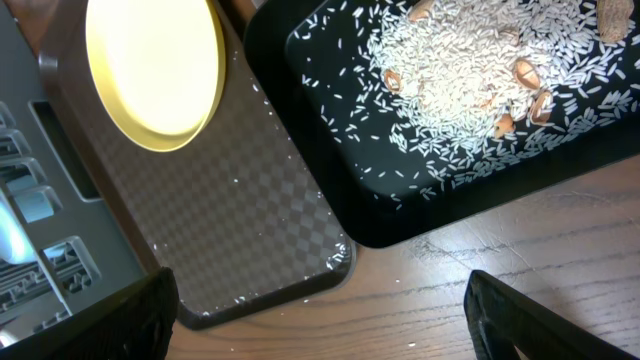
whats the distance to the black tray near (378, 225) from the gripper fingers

16.4 cm

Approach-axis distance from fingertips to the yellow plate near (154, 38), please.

27.3 cm

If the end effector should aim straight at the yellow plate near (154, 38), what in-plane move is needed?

left: 16.2 cm / up: 6.5 cm

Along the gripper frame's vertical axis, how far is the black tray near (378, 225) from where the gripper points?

down: 6.6 cm

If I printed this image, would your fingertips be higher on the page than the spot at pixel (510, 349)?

yes

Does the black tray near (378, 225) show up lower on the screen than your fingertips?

no

